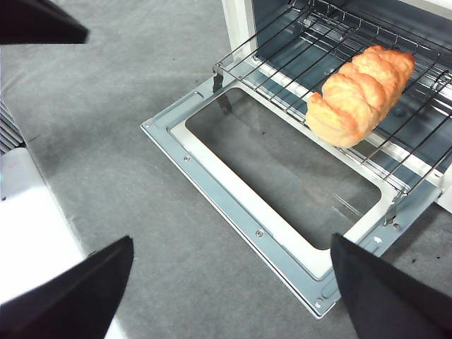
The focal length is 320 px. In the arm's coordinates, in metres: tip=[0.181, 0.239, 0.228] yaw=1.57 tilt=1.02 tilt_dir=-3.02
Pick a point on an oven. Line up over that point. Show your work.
Oven: pixel (289, 190)
Where the gripper would land: (275, 337)
Gap right in the image ~ 0.029 m
Gap up in the image ~ 0.145 m
Image right, in the arm's axes = (cos(yaw), sin(yaw)) = (cos(1.57), sin(1.57)) = (0.001, 1.000)
Image up, in the arm's axes = (-sin(yaw), cos(yaw)) = (-1.000, 0.001)
Move = gap right * image right + gap up * image up = 0.029 * (0.001, 1.000) + 0.145 * (-1.000, 0.001) = (-0.145, 0.029) m
New position = tip + move = (0.181, 0.239) + (-0.145, 0.029) = (0.036, 0.268) m
Length of the move = sqrt((-0.145)**2 + 0.029**2) = 0.148 m
Lined up before the move (within 0.02 m)? 0.148 >= 0.02, so no
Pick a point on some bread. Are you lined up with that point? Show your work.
Bread: pixel (360, 94)
Where the gripper would land: (275, 337)
Gap right in the image ~ 0.092 m
Gap up in the image ~ 0.156 m
Image right, in the arm's axes = (cos(yaw), sin(yaw)) = (cos(1.57), sin(1.57)) = (0.001, 1.000)
Image up, in the arm's axes = (-sin(yaw), cos(yaw)) = (-1.000, 0.001)
Move = gap right * image right + gap up * image up = 0.092 * (0.001, 1.000) + 0.156 * (-1.000, 0.001) = (-0.156, 0.092) m
New position = tip + move = (0.181, 0.239) + (-0.156, 0.092) = (0.025, 0.331) m
Length of the move = sqrt((-0.156)**2 + 0.092**2) = 0.181 m
Lined up (within 0.02 m)? 0.181 >= 0.02, so no
